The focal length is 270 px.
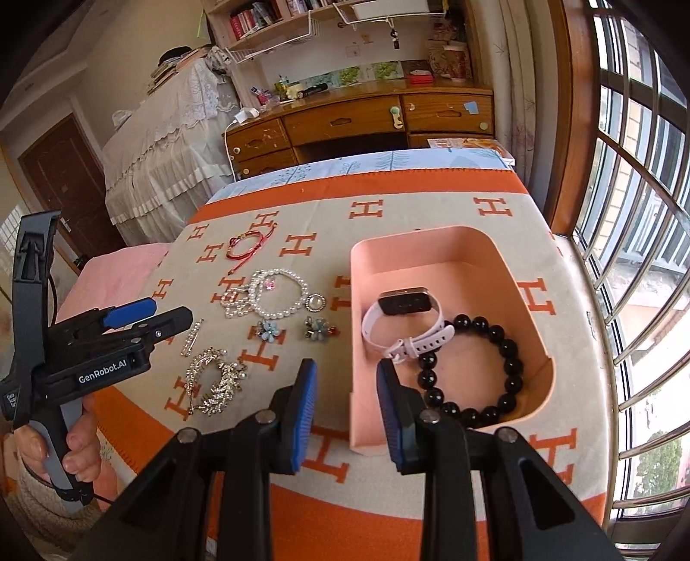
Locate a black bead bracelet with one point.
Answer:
[475, 371]

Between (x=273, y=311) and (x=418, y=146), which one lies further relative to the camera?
(x=418, y=146)

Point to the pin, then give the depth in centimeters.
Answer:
(192, 337), 28.4 centimeters

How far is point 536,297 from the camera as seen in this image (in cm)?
20.4

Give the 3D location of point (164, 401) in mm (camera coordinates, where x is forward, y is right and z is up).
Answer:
(235, -209, -120)

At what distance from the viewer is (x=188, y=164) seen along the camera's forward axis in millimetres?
1050

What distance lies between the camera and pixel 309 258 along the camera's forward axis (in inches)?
12.42

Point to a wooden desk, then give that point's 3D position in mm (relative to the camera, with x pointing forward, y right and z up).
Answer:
(345, 121), at (861, 0, 683)

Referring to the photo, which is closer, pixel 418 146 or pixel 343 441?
pixel 343 441

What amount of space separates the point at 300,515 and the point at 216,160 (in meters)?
1.449

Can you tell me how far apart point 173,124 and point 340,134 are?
97.2 centimetres

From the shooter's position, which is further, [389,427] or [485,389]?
[485,389]

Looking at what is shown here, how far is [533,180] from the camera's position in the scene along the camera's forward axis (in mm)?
738

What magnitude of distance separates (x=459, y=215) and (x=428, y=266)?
0.336 ft

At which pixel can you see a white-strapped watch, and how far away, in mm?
[406,302], 215 mm

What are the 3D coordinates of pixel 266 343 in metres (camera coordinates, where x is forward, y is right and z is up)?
(0.252, -0.079, -0.045)

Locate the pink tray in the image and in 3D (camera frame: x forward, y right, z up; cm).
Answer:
(431, 242), at (23.7, 8.1, 5.2)

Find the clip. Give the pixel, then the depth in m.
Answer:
[216, 384], 0.234 m

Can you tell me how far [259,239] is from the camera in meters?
0.376

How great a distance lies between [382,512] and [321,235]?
0.310 metres

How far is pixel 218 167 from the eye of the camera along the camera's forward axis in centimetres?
113.6

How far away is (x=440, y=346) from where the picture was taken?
19.6 cm

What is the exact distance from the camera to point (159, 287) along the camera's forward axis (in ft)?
1.260
